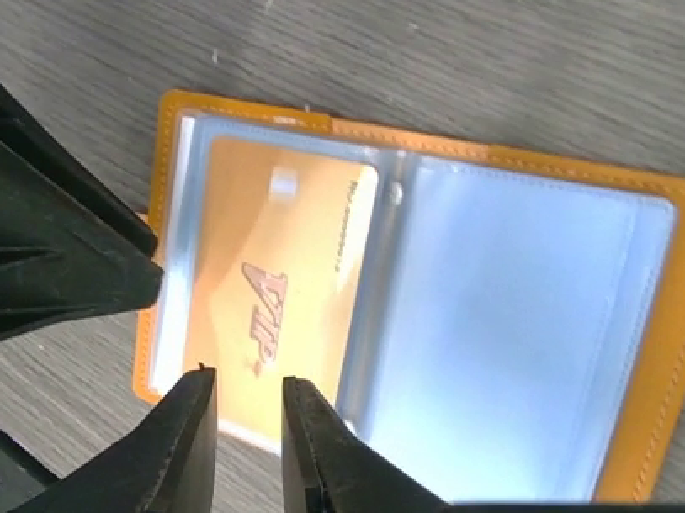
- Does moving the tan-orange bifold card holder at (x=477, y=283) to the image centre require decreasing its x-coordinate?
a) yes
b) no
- a
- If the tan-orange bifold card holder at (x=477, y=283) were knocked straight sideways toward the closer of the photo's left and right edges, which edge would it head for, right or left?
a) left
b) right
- b
